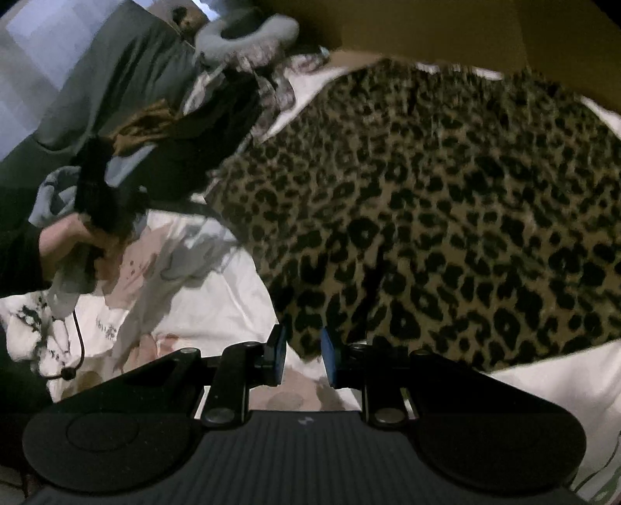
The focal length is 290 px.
Question: What distance separates the spot at pixel [405, 229] from the spot at pixel [206, 159] (cm)?
Answer: 36.5

Question: Where along the depth axis is the spot at pixel [488, 350], counting from the camera (cm)?
Answer: 16.7

Question: Tell me if the spot at pixel [405, 229] is beyond 40 cm from the camera.
Answer: no

Question: Which one's further back, the spot at pixel [283, 29] or the spot at pixel [438, 241]?
Answer: spot at pixel [283, 29]

Question: How far do you reckon the spot at pixel [222, 243] is from the spot at pixel [283, 29] (cm)?
Answer: 62.3

Question: What distance is the spot at pixel [298, 68] from the camera at (cm)?
Answer: 59.9

